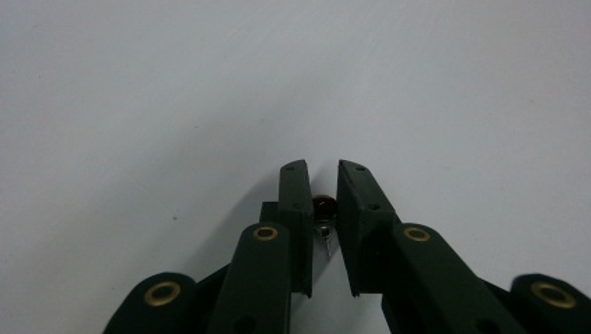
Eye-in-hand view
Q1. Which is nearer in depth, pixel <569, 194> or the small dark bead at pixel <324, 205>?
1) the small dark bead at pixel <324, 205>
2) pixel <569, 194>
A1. 1

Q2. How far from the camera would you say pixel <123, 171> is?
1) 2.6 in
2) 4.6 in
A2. 2

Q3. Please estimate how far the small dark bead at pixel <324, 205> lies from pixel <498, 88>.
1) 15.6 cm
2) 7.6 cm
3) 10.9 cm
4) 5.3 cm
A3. 3

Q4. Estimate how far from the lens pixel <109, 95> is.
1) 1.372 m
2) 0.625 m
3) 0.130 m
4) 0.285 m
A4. 3

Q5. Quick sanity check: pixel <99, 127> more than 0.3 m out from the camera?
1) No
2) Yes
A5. 1

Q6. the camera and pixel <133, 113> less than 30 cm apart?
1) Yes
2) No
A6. 1

